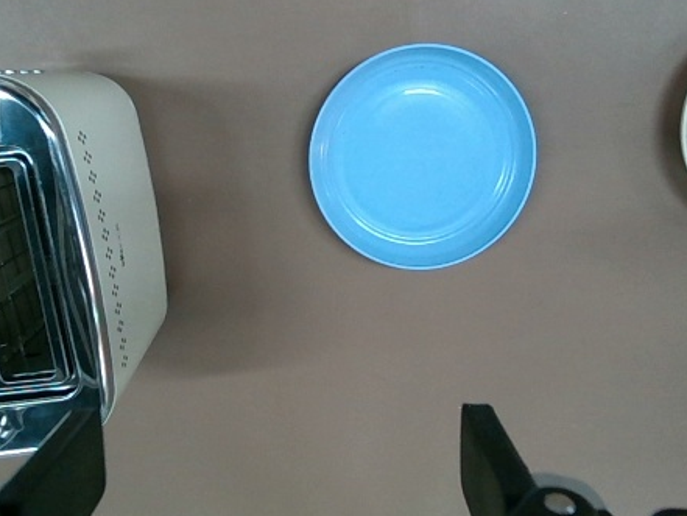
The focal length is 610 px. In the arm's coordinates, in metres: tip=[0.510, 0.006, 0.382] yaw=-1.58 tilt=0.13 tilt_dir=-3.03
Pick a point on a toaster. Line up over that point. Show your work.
Toaster: pixel (27, 162)
Where the gripper would land: (305, 165)
Offset right in the image ~ -0.162 m
Offset up in the image ~ 0.039 m
Image right, in the arm's axes = (cos(yaw), sin(yaw)) = (cos(-1.58), sin(-1.58)) = (-0.009, -1.000)
Image up, in the arm's axes = (-sin(yaw), cos(yaw)) = (1.000, -0.009)
Move = offset right * image right + offset up * image up = -0.162 * (-0.009, -1.000) + 0.039 * (1.000, -0.009) = (0.040, 0.162) m
Goal = tip + move = (0.510, 0.006) + (0.040, 0.162) = (0.550, 0.168) m
Length of the move = sqrt(0.040**2 + 0.162**2) = 0.167 m
Lined up before moving (within 0.02 m)? 0.167 >= 0.02, so no
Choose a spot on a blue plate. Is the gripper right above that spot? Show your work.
Blue plate: pixel (424, 144)
Where the gripper would land: (305, 165)
Offset right in the image ~ 0.106 m
Offset up in the image ~ 0.018 m
Image right, in the arm's axes = (cos(yaw), sin(yaw)) = (cos(-1.58), sin(-1.58)) = (-0.009, -1.000)
Image up, in the arm's axes = (-sin(yaw), cos(yaw)) = (1.000, -0.009)
Move = offset right * image right + offset up * image up = 0.106 * (-0.009, -1.000) + 0.018 * (1.000, -0.009) = (0.017, -0.106) m
Goal = tip + move = (0.510, 0.006) + (0.017, -0.106) = (0.527, -0.100) m
Length of the move = sqrt(0.017**2 + (-0.106)**2) = 0.107 m
Lined up (within 0.02 m)? 0.107 >= 0.02, so no
